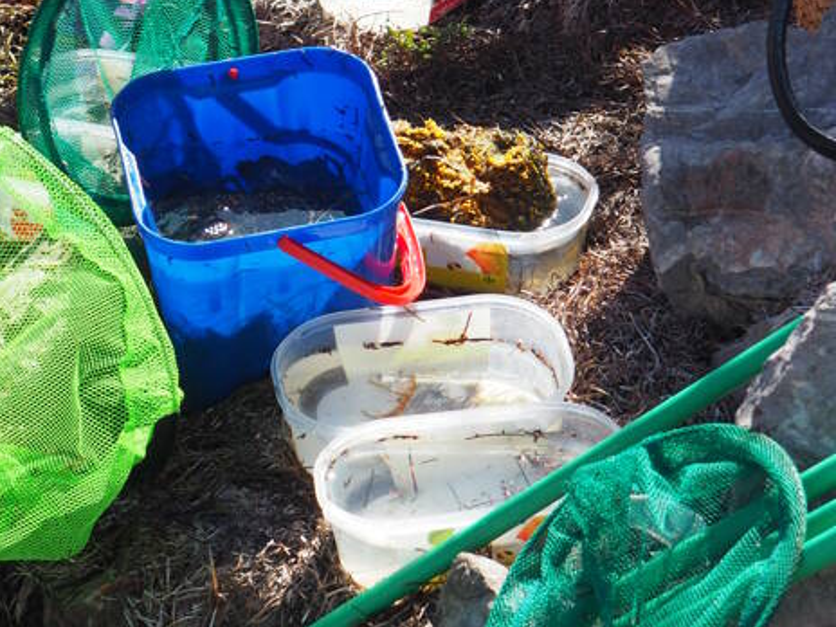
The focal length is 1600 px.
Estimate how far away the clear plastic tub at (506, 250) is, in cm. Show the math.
Endpoints: (426, 273), (599, 192)
Actual size ≈ 33.6 cm
Size in pixels = √((599 - 426)² + (273 - 192)²) = 191 px
Distance = focal length × actual size / size in pixels = 1600 × 33.6 / 191 = 281.5 cm
